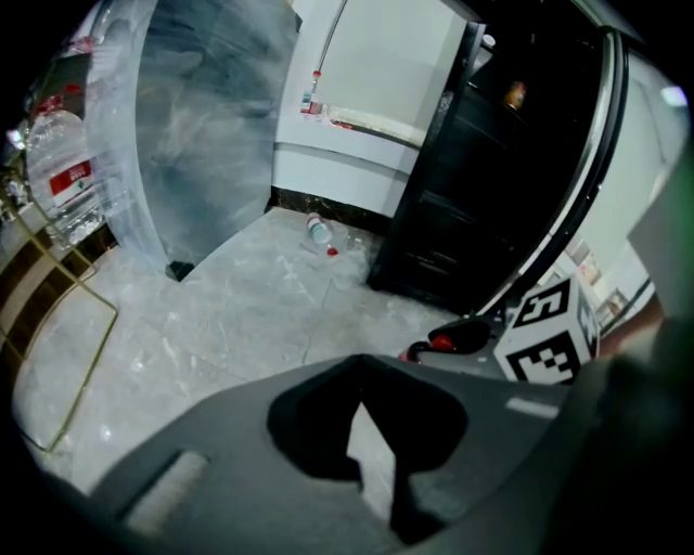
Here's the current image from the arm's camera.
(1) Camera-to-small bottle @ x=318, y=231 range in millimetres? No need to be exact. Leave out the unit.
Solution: 562
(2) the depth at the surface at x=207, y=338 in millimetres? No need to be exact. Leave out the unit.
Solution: 248
